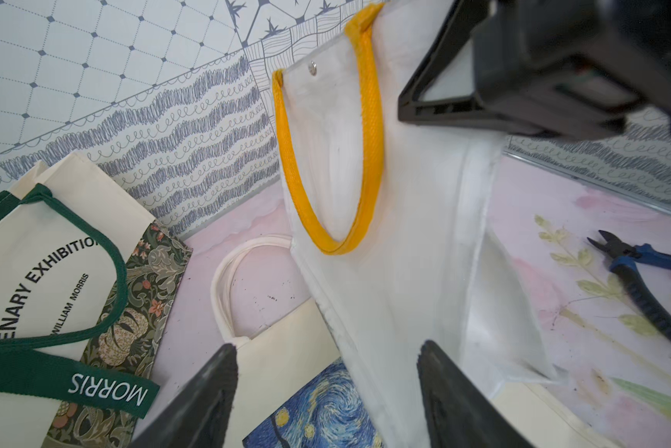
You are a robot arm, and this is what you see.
Query: Which of the image's two halves, left or right, should you print if you want the canvas bag @ (x=33, y=236) in the print?
A: right
B: left
Result: B: left
Query: With sorted(objs, key=lambda o: -o.x), would the canvas bag @ (x=33, y=236) appear after or before a detection at the image's centre column?
A: before
B: after
Result: B: after
